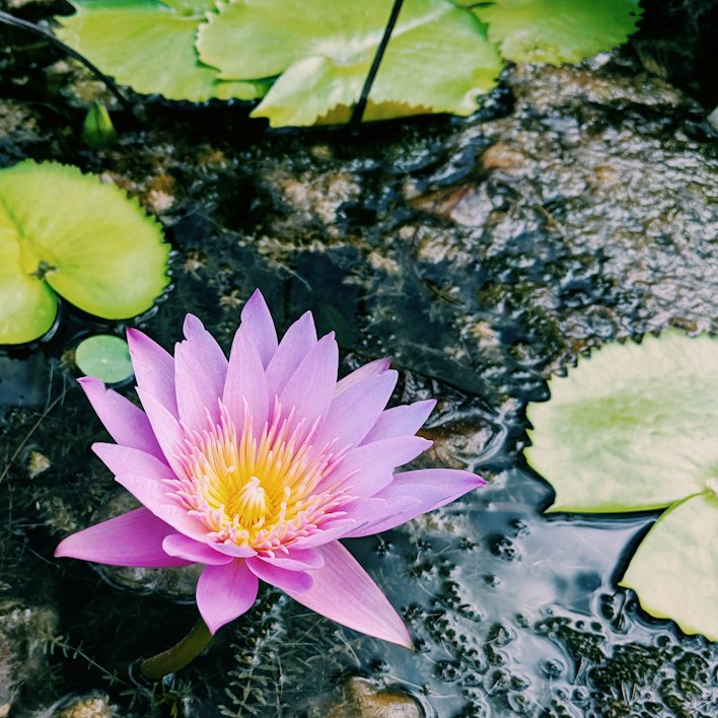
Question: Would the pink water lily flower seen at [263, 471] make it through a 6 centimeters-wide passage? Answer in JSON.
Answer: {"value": false}

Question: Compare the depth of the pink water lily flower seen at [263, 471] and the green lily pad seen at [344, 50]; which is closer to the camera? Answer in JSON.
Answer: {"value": "pink water lily flower"}

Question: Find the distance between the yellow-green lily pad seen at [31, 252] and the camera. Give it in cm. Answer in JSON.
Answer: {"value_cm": 54.1}

